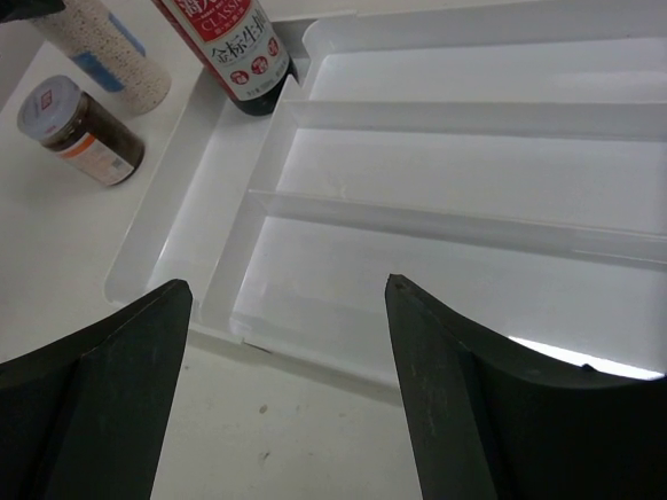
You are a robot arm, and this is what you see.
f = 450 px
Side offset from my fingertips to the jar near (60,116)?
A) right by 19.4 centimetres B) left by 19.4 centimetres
B)

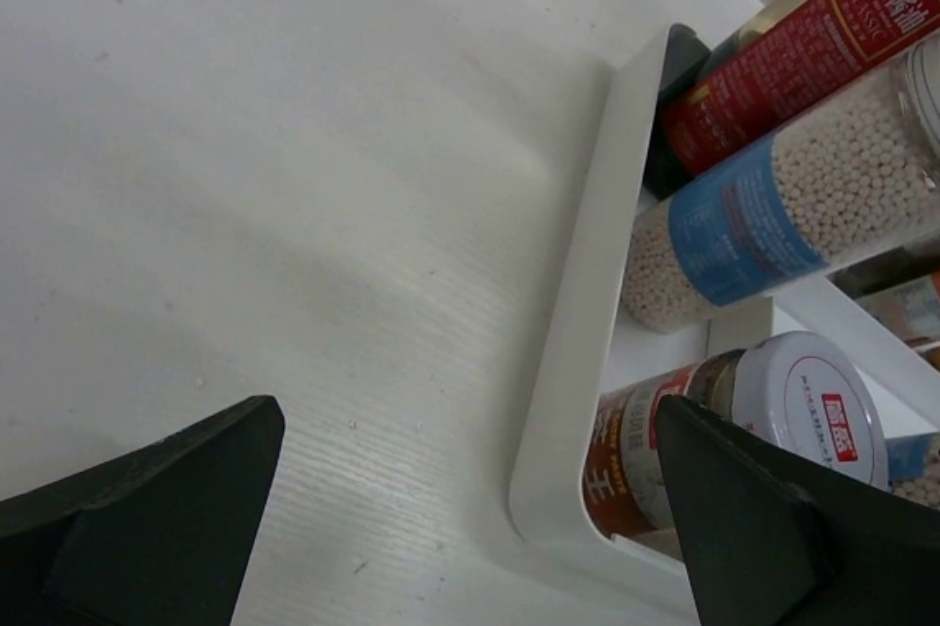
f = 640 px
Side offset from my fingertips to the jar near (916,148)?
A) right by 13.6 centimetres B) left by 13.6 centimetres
A)

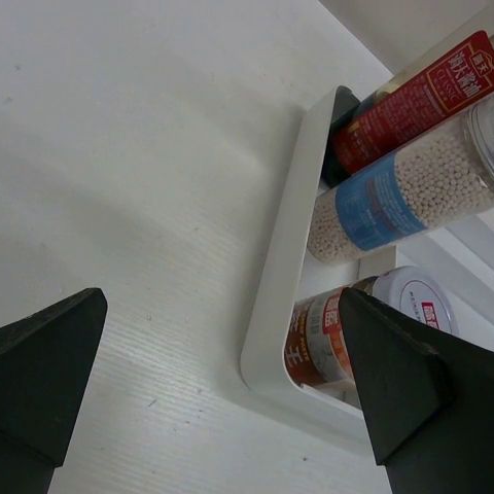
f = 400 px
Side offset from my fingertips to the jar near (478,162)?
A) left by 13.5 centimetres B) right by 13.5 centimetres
B)

